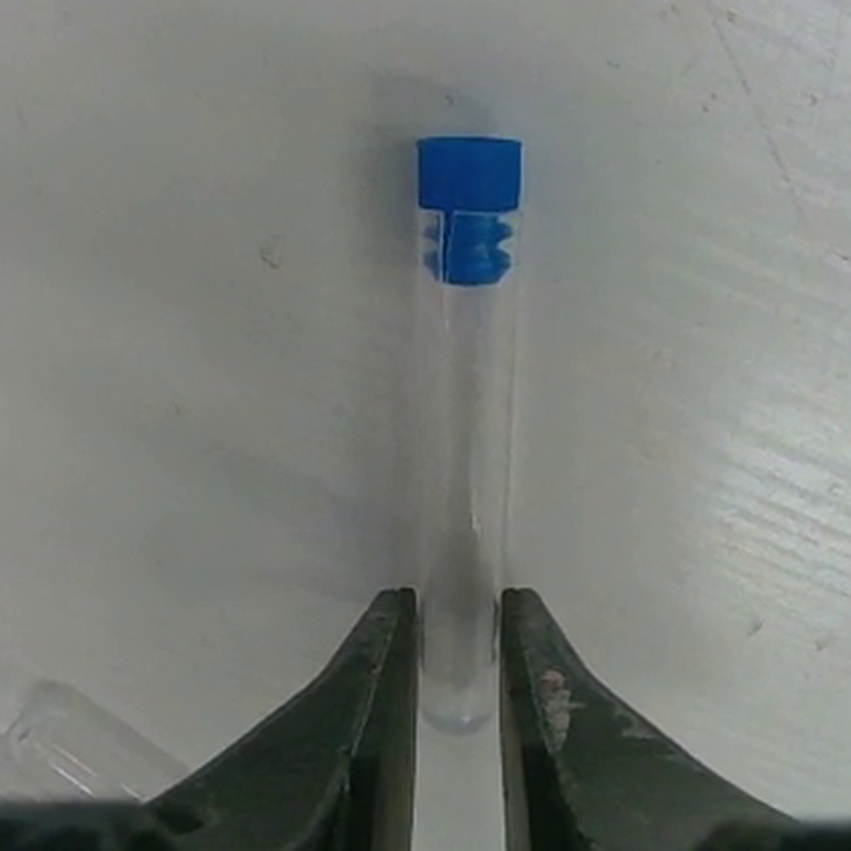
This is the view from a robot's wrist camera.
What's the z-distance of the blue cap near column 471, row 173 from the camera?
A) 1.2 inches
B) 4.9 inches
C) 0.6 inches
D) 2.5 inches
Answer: B)
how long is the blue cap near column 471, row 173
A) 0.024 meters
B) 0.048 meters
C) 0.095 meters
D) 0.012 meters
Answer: D)
